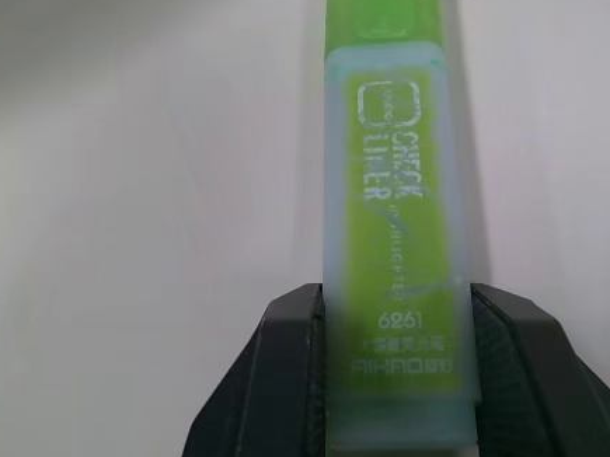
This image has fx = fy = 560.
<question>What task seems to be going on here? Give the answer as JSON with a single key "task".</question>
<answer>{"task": "grasping a green highlighter"}</answer>
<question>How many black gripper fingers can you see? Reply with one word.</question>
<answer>Two</answer>
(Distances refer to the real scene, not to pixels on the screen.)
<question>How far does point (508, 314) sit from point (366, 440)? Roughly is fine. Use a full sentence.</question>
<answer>From point (366, 440) to point (508, 314) it is 1 in.</answer>
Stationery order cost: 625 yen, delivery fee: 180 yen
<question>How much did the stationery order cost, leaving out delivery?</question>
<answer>The stationery order cost 625 yen.</answer>
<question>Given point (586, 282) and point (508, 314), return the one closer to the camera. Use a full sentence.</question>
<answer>Between point (586, 282) and point (508, 314), the one closer to the camera is point (508, 314).</answer>
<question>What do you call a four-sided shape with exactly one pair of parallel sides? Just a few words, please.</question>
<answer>A trapezoid (or trapezium)</answer>
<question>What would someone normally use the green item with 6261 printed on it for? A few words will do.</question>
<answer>Marking important text</answer>
